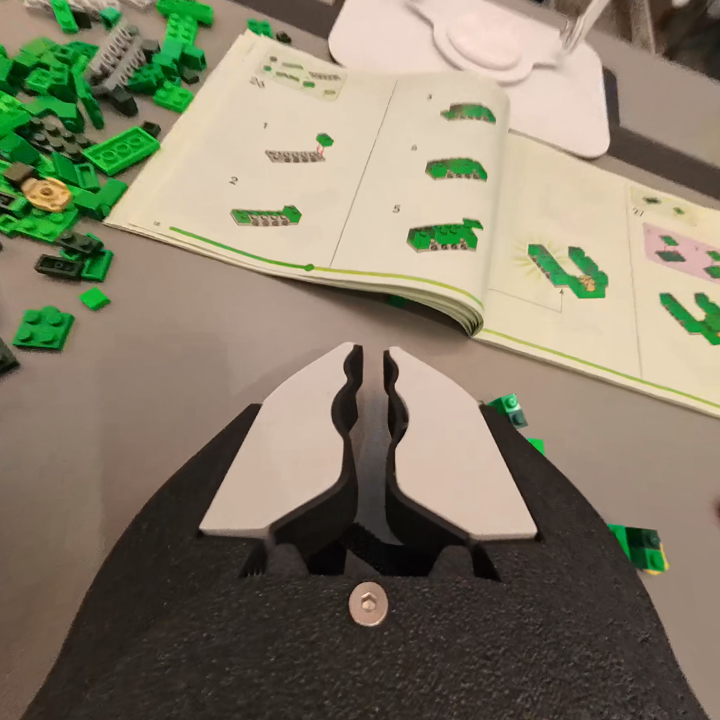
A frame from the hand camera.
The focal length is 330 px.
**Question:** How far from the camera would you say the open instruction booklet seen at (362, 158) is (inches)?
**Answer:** 7.9 inches

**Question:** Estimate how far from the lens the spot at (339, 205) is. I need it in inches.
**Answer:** 7.3 inches

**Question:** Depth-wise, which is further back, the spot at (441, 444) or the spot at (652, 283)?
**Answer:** The spot at (652, 283)

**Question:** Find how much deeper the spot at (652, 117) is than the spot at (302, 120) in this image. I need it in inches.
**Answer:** 3.2 inches

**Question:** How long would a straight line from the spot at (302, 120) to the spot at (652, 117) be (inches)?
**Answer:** 12.4 inches

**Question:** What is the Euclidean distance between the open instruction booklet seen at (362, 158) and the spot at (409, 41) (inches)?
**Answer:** 5.8 inches

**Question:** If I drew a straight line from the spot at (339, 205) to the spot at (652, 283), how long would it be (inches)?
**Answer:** 8.2 inches

